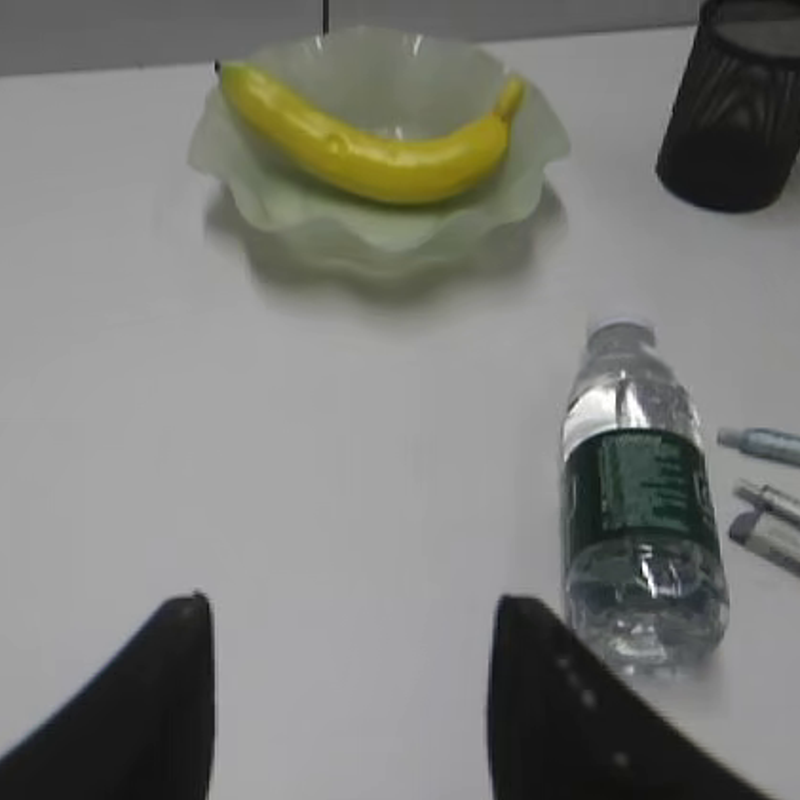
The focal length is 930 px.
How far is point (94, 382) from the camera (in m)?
0.48
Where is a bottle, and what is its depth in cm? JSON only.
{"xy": [643, 504], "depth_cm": 34.8}
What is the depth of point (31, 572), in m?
0.40
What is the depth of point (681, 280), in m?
0.53
